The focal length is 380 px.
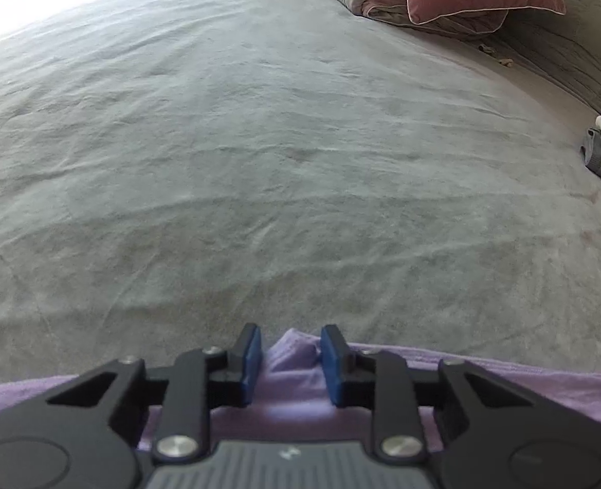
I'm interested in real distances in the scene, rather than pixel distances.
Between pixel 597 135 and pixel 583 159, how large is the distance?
5.2 cm

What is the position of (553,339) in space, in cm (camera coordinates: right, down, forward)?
(15.9, 6.0, 19.8)

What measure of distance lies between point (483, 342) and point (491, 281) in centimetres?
5.2

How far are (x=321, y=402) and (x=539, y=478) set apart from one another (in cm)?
9.8

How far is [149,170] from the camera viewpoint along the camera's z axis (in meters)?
0.23

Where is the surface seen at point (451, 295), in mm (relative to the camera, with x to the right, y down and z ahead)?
(87, 29, 208)

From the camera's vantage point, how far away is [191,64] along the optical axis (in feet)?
1.24

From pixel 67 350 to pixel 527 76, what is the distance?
1.03 meters

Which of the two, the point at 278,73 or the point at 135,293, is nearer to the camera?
the point at 135,293

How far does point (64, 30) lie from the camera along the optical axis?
0.43 metres

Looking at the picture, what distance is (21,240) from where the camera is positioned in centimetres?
16.7

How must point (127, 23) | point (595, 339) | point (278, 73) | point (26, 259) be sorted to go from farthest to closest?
point (127, 23), point (278, 73), point (595, 339), point (26, 259)

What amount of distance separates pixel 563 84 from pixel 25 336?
116.3 cm

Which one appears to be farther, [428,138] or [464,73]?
[464,73]

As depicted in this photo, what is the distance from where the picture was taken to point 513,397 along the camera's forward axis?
74 millimetres

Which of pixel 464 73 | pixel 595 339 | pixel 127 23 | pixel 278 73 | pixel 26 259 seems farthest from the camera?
pixel 464 73

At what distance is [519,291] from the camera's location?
223 millimetres

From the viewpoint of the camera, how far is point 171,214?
8.07 inches

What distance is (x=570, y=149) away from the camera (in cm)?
49.2

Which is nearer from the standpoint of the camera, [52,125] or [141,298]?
[141,298]

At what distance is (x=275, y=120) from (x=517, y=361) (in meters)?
0.25

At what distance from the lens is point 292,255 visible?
20.4cm

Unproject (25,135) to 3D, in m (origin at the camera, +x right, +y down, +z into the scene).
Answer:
(-0.212, -0.084, 0.233)
